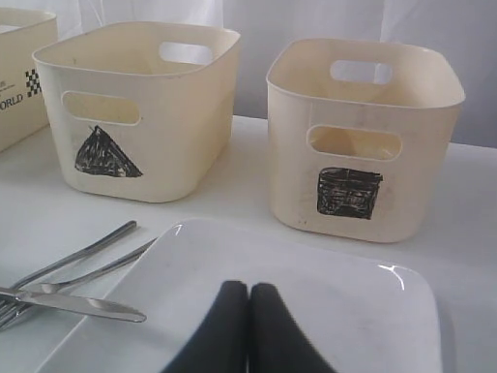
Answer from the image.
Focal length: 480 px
> I need the approach-axis distance from the fingertips to the large white square plate @ (365, 342). Use cm. No need to be exact. Number only.
18
> Which way is the large white square plate @ (365, 342) from the fingertips, left or right, and how far (cm)? No need to be exact. Number only. Count right as positive.
9
